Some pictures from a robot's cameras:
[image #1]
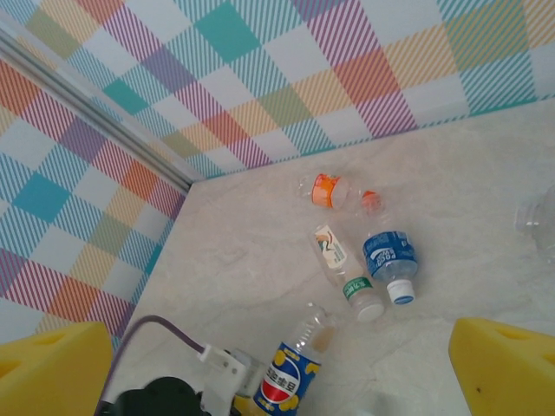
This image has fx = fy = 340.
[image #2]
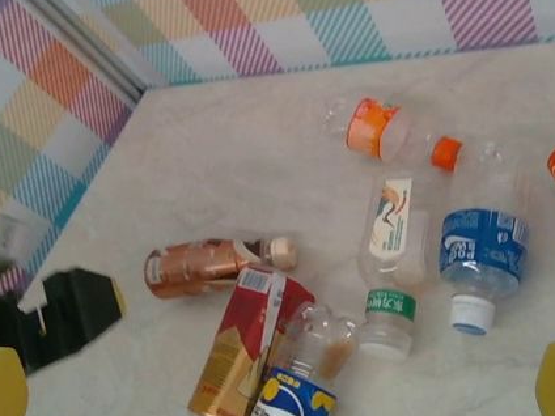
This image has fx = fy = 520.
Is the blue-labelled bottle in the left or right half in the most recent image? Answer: Right.
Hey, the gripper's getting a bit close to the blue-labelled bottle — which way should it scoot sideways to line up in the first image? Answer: Right.
